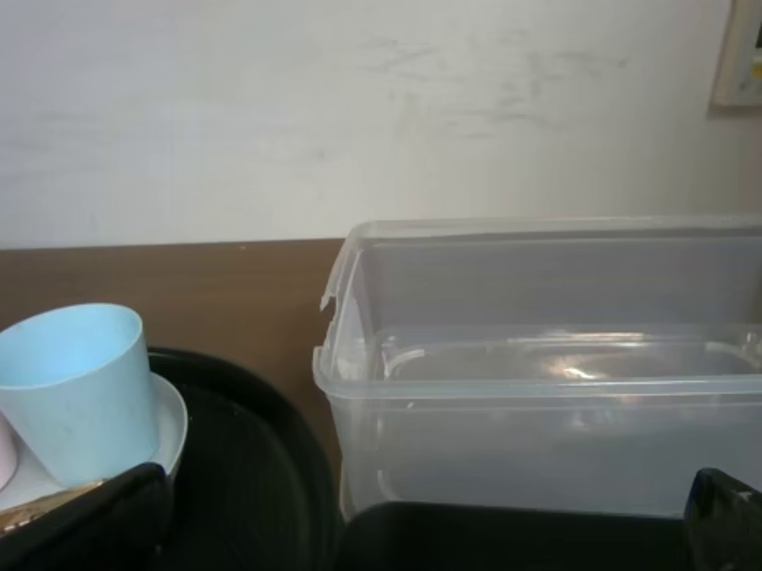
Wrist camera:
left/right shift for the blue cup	Left 167mm.
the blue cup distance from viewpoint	258mm.
